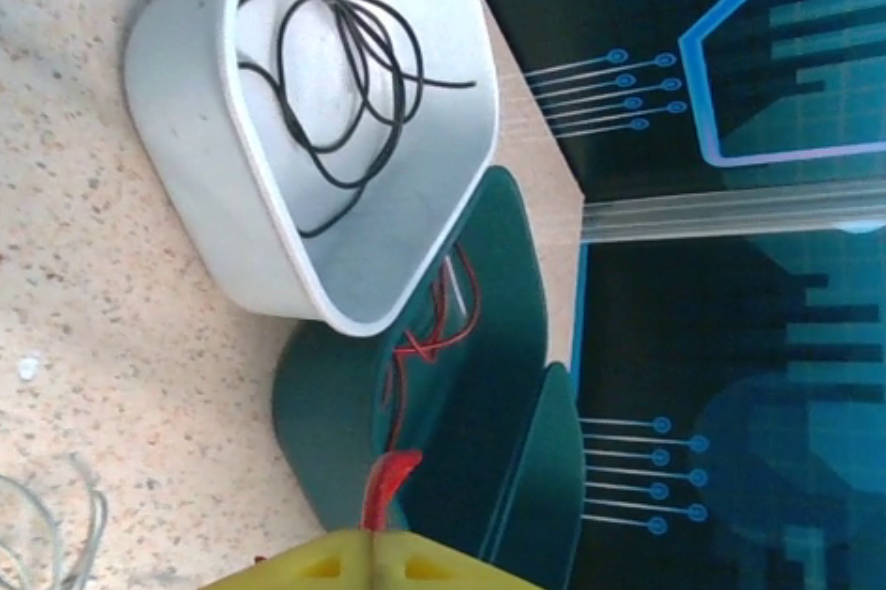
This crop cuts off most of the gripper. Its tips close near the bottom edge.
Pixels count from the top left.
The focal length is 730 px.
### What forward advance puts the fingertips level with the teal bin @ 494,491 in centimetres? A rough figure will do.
27 centimeters

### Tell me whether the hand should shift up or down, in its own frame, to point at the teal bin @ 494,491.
down

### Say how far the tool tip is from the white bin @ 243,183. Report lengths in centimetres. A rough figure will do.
19 centimeters

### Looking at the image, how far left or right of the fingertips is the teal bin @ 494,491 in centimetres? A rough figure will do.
7 centimeters right

